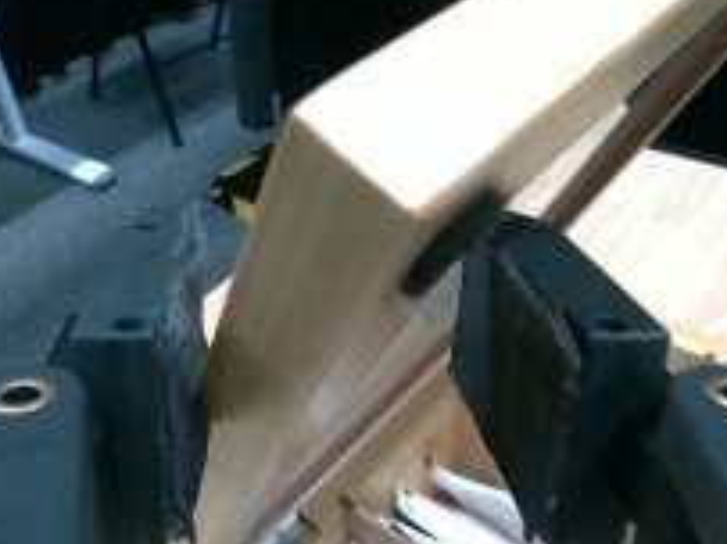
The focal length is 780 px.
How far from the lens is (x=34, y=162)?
6.367 feet

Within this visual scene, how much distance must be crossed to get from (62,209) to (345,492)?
1.66m

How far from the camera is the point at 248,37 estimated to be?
4.837 feet

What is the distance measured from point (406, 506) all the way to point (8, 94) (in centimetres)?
194.4

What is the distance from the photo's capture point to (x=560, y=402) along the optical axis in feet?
0.27

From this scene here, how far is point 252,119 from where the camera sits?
5.210 ft

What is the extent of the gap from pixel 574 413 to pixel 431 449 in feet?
0.76

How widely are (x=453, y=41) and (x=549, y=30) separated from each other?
0.034 feet

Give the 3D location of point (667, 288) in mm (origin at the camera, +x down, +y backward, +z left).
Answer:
(9, -458, -170)

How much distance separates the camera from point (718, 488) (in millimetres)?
66

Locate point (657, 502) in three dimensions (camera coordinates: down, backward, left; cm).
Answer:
(2.3, -7.9, -2.9)

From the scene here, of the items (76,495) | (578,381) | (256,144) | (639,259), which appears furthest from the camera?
(256,144)

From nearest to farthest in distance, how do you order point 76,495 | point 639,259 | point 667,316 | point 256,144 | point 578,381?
1. point 76,495
2. point 578,381
3. point 667,316
4. point 639,259
5. point 256,144

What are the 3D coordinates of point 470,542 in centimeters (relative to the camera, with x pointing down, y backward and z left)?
(9.8, -28.6, -3.8)

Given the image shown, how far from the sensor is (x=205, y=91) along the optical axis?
86.17 inches

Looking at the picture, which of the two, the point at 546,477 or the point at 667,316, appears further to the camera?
the point at 667,316

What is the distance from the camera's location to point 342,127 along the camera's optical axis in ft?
0.22

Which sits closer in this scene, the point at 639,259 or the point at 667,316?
the point at 667,316

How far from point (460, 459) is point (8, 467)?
267 mm

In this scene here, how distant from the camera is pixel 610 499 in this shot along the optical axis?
8.7 centimetres

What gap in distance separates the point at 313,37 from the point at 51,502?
1.52 metres

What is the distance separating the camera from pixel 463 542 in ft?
0.93

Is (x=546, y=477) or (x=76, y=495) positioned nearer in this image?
(x=76, y=495)
